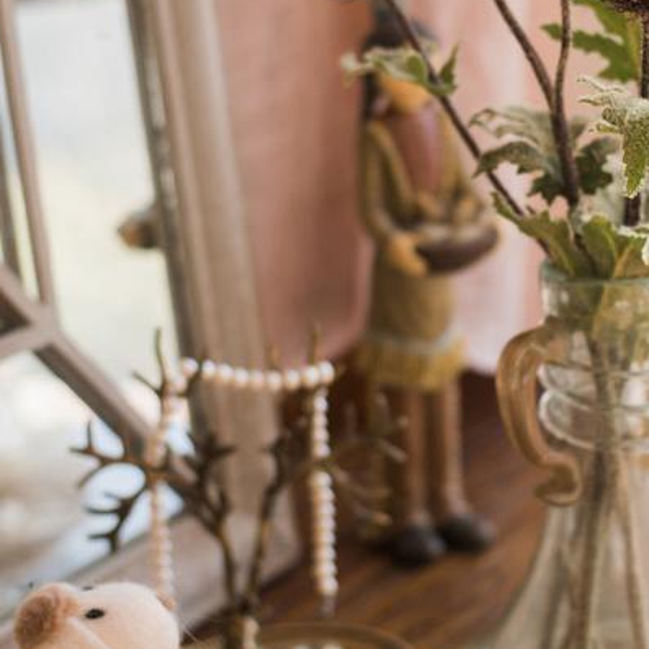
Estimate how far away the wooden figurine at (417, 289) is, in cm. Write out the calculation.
Endpoints: (410, 81), (410, 566)
Actual size ≈ 29.3 cm
Apparent size = 566 - 81 = 485 px
Focal length ≈ 1850 px
Distance = focal length × actual size / apparent size = 1850 × 29.3 / 485 = 111.8 cm
